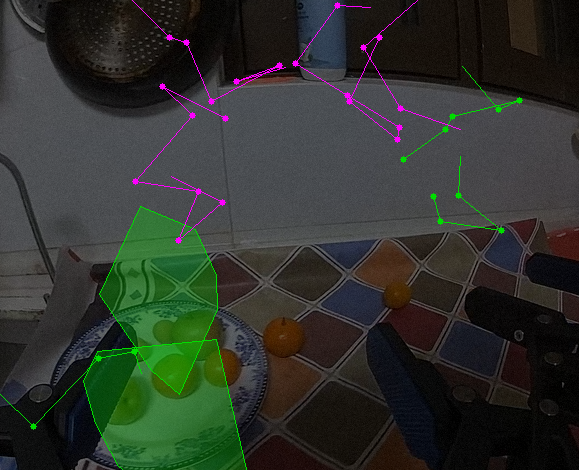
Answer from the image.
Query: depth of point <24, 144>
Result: 33.3 cm
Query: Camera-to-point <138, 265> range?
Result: 40.1 cm
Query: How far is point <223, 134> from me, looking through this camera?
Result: 38.0 cm
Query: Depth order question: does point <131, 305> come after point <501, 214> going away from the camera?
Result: no
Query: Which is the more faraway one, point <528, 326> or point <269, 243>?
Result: point <269, 243>
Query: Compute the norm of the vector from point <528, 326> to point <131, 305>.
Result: 41.6 cm
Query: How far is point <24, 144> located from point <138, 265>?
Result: 23.9 cm
